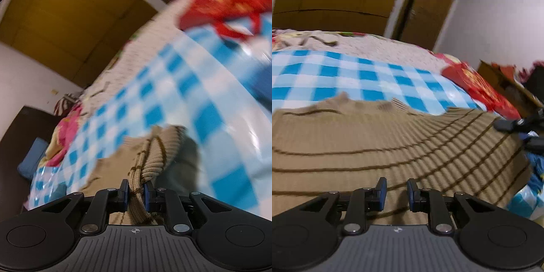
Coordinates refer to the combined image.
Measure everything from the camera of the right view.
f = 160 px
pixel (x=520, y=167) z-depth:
151 mm
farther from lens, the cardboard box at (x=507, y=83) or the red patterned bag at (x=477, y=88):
the cardboard box
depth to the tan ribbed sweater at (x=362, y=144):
196 mm
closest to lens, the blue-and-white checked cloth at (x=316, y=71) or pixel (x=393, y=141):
pixel (x=393, y=141)
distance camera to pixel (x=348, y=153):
175 mm
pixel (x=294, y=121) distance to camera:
182 mm
